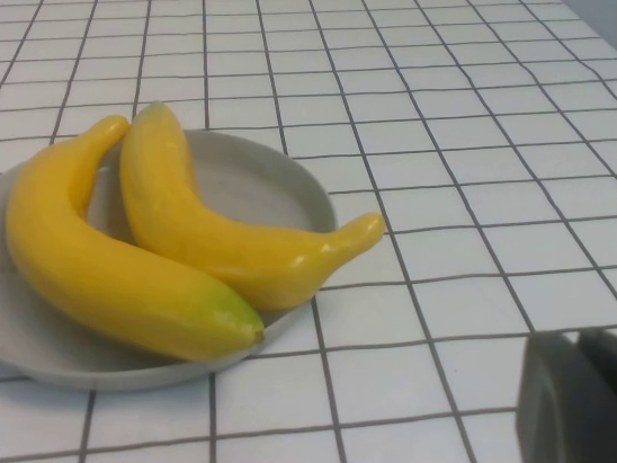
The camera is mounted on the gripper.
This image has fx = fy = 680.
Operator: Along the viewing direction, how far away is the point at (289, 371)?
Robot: 291 mm
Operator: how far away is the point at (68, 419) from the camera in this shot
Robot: 272 mm
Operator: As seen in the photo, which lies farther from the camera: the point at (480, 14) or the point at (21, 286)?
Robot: the point at (480, 14)
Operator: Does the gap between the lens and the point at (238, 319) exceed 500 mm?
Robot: no
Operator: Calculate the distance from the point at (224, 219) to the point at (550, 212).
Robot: 190 mm
